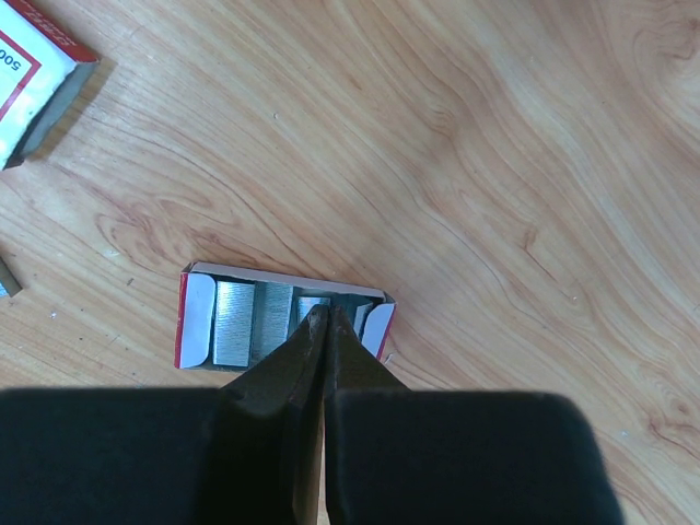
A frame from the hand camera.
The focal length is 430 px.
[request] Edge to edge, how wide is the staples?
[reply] Roughly 12 mm.
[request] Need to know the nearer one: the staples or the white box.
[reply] The white box.
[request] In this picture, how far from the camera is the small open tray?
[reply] Roughly 143 mm.
